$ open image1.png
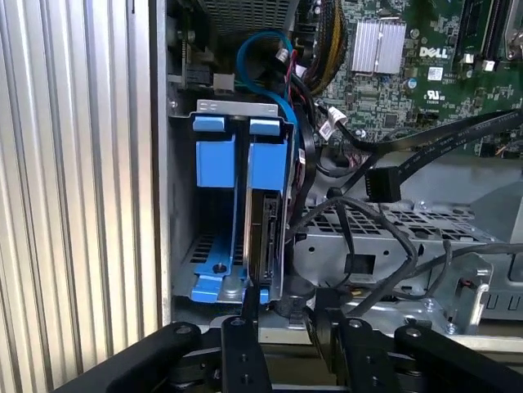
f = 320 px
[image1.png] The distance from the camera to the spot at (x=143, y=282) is 15 inches.
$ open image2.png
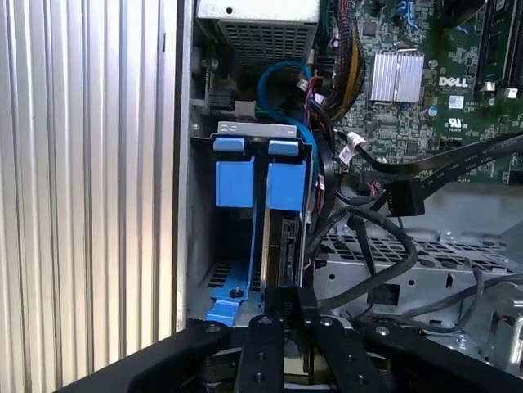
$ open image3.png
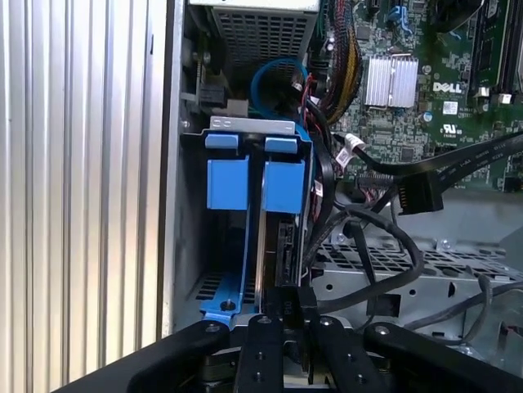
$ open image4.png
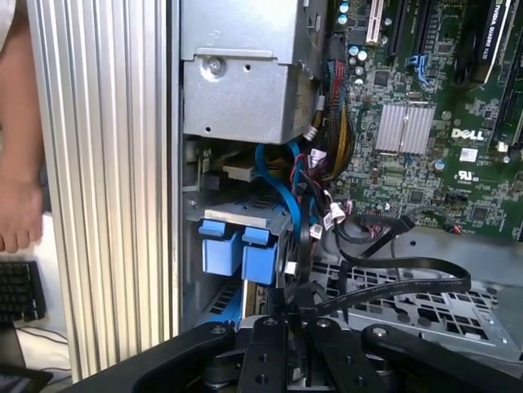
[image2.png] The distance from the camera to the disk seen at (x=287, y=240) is 8 inches.
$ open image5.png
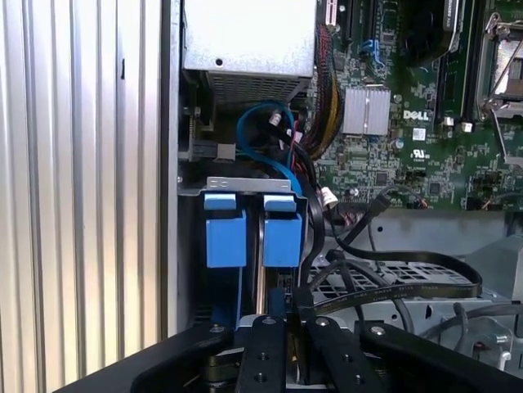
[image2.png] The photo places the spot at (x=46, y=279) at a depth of 14 inches.
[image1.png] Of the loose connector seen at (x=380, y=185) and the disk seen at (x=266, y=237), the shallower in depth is the loose connector.
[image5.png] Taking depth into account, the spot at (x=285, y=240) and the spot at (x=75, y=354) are 11 inches apart.
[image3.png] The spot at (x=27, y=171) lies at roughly 13 inches from the camera.
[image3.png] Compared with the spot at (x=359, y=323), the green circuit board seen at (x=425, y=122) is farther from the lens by 3 inches.
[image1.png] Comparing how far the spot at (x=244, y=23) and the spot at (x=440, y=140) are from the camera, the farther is the spot at (x=244, y=23).
